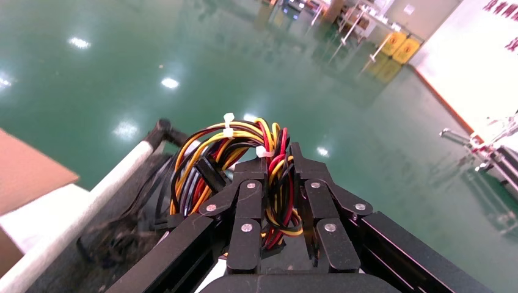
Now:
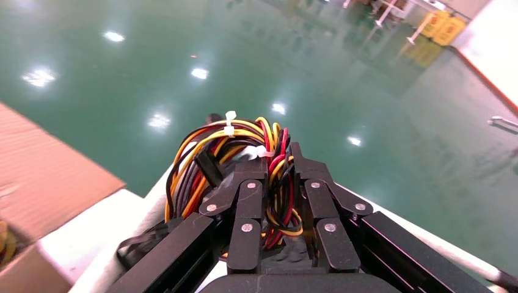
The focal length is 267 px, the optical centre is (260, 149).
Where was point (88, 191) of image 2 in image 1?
[44, 183]
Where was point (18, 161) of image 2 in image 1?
out of view
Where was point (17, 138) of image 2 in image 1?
out of view
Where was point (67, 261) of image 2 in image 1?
[21, 238]
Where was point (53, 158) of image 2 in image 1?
[11, 153]
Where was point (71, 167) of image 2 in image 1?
[29, 162]
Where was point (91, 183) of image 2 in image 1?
[48, 176]
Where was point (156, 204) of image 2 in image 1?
[108, 194]
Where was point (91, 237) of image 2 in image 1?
[45, 221]
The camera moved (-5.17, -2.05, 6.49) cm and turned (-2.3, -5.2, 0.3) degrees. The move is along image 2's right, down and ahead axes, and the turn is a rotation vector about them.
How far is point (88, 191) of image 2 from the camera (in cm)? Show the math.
Match in image 1: (44, 183)
Lens distortion: small
With the camera's turn undone = (44, 183) rotated by (2.3, 5.2, -0.3) degrees = (82, 171)
Disparity in y = 171 − 191 = -20 px
Pixels from centre = 171 − 149 = 22 px
Depth = (focal length × move down − pixels from centre × move ahead) ÷ disparity = (267 × (-2.05) − 22 × 6.49) ÷ (-20) = (-547.35 − 142.78) ÷ (-20) = -690.13 ÷ (-20) = 34.5 cm
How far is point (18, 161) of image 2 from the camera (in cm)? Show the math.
Match in image 1: out of view, so can't triangulate
Estimated depth ≈ 32.6 cm
